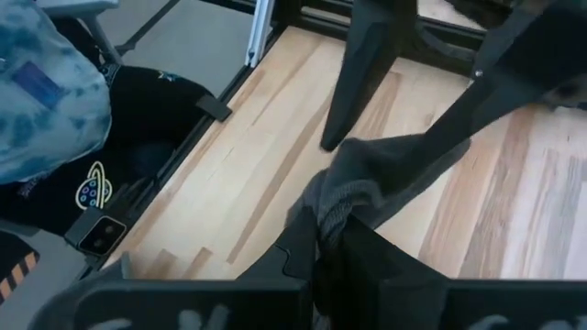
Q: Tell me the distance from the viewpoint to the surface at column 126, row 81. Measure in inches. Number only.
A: 33.5
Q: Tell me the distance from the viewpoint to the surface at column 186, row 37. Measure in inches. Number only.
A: 70.3
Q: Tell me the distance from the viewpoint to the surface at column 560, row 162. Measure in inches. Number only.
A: 13.7
